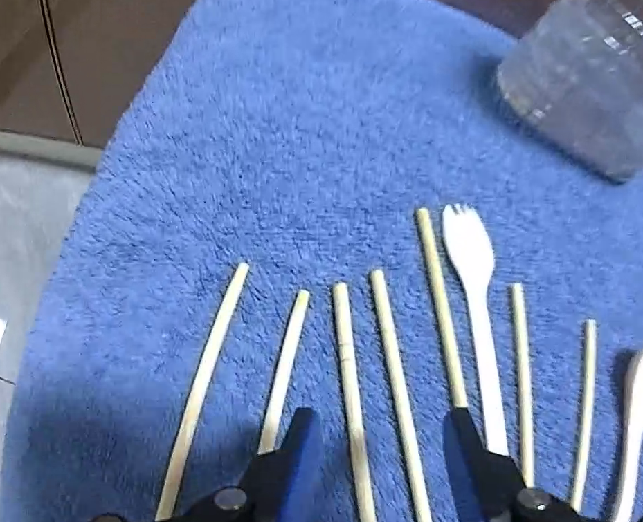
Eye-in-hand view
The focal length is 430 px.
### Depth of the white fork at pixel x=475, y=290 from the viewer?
Approx. 19.9cm

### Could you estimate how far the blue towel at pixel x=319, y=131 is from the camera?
Approx. 21.7cm

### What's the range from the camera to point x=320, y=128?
Approx. 21.8cm

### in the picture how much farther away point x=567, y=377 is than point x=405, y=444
Approx. 3.3cm

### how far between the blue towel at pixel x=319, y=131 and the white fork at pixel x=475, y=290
Approx. 11.4cm

